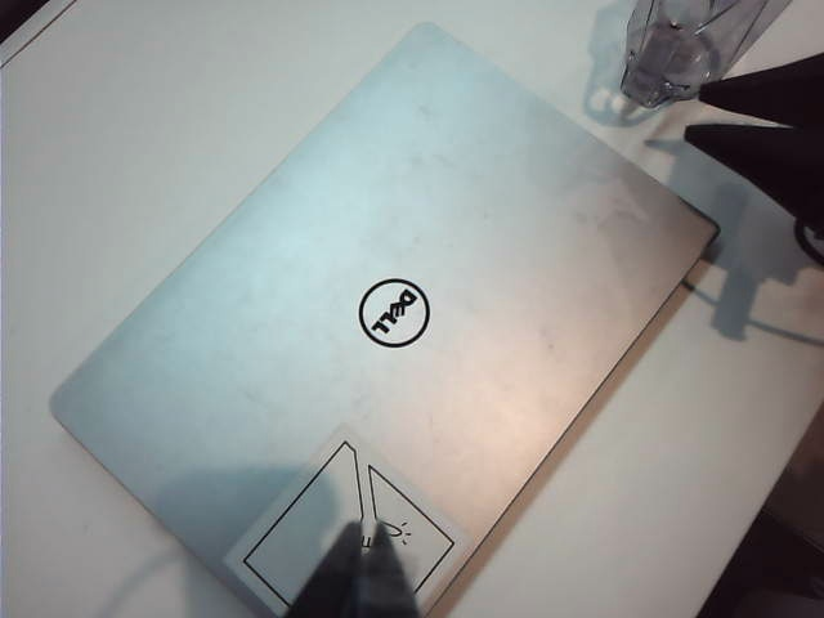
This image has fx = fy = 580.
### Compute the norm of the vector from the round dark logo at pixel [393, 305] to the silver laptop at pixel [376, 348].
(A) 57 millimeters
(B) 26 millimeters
B

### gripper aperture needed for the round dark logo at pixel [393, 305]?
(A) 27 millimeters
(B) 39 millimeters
B

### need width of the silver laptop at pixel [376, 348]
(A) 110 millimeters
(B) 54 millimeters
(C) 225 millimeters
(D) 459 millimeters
C

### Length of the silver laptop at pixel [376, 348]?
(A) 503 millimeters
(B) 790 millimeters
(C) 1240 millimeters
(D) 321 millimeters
D

